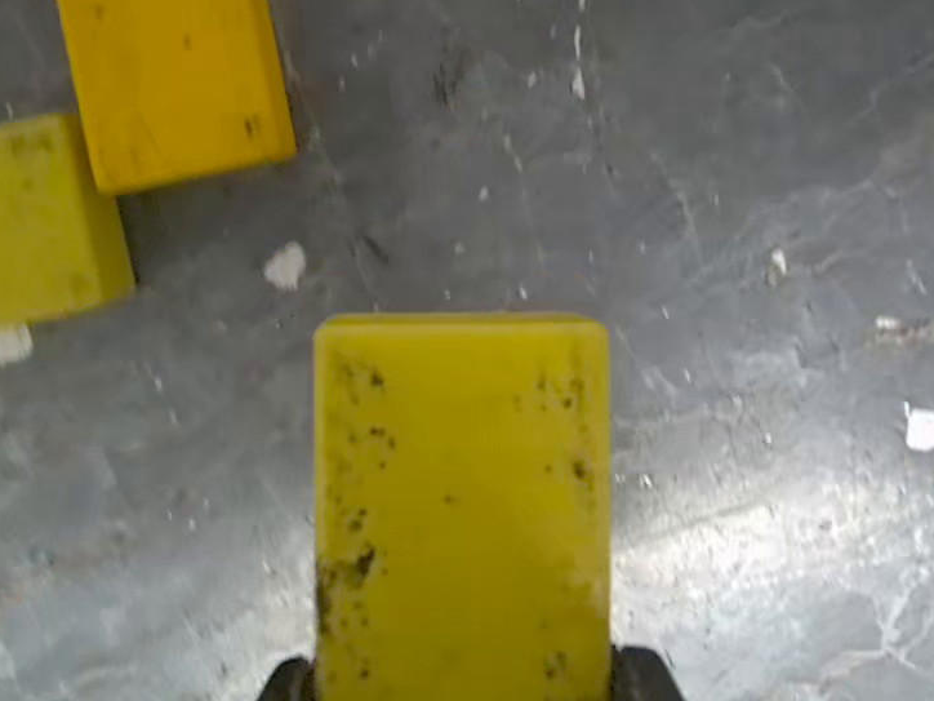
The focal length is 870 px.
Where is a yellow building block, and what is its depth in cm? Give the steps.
Position in the image: (458, 404)
Edges: (316, 679), (608, 679)
Size in the image = 608 - 316 = 292 px
Real size ≈ 2.7 cm
Depth = focal length × real size / size in the image = 870 × 2.7 / 292 = 8.0 cm
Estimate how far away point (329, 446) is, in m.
0.082
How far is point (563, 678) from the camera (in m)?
0.081
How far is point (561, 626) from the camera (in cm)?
8.1
